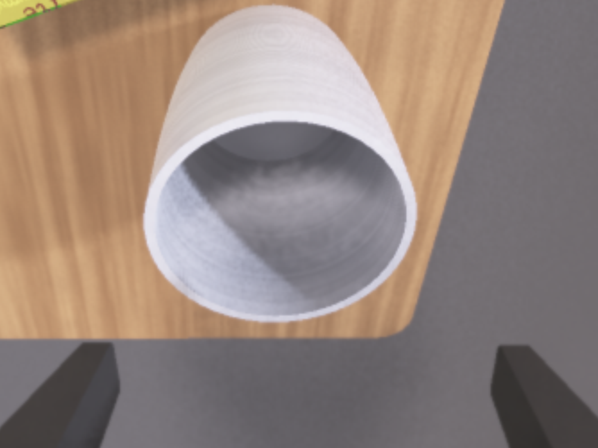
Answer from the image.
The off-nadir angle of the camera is 40 deg.
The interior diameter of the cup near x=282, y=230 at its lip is 2.3 in.
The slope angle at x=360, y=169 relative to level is 86 deg.
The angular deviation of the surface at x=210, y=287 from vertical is 0 deg.
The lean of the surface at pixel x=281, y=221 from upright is 3 deg.
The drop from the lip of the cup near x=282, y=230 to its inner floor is 2.7 in.
